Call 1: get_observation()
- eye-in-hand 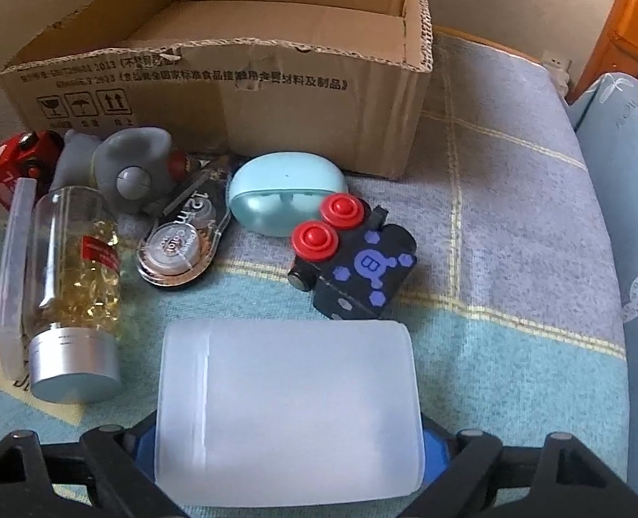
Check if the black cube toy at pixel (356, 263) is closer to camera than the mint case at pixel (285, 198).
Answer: yes
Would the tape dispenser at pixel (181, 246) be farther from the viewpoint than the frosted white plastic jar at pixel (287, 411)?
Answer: yes
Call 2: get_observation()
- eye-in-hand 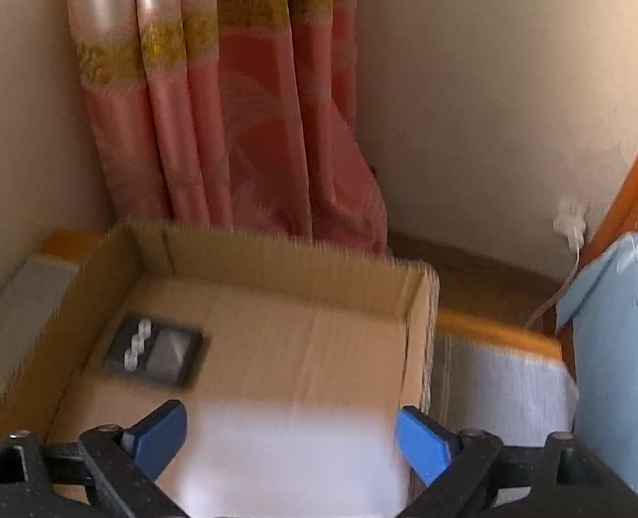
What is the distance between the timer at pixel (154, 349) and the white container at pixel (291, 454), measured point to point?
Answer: That's roughly 127 millimetres.
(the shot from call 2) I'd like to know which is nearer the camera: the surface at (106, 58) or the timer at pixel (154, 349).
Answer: It's the timer at pixel (154, 349).
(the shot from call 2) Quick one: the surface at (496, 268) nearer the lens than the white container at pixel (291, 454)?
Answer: no
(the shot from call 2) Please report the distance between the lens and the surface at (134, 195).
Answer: About 469 millimetres.
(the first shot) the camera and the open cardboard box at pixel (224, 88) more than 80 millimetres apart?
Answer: yes
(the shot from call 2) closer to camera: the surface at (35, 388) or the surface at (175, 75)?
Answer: Pretty sure it's the surface at (35, 388).
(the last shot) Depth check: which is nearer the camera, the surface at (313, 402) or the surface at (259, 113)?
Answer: The nearer one is the surface at (313, 402).
